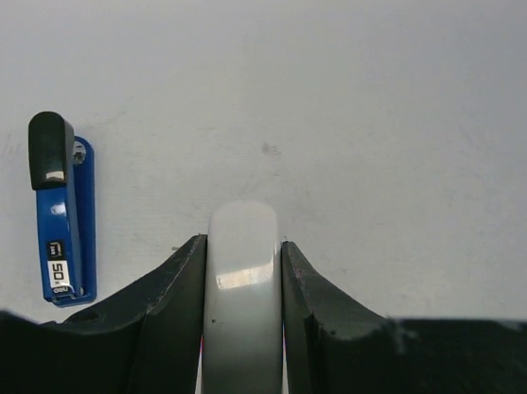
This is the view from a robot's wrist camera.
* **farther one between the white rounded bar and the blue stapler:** the blue stapler
